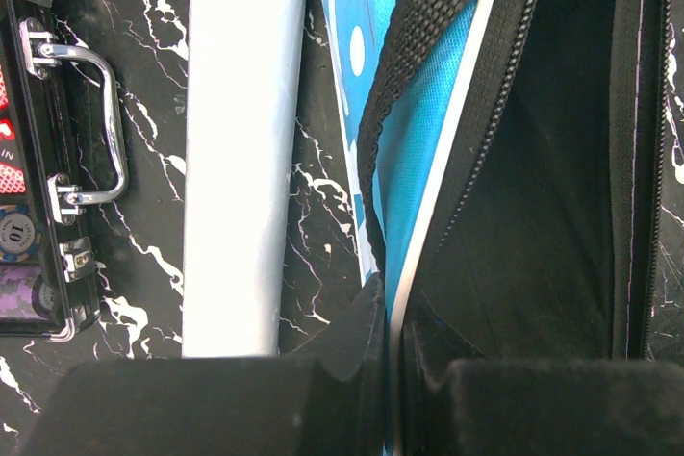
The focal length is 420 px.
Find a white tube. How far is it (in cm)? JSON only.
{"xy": [244, 47], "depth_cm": 23.3}
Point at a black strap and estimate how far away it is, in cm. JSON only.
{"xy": [415, 34], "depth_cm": 9.0}
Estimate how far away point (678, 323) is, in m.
0.323
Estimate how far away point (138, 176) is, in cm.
30.8
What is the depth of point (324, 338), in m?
0.088
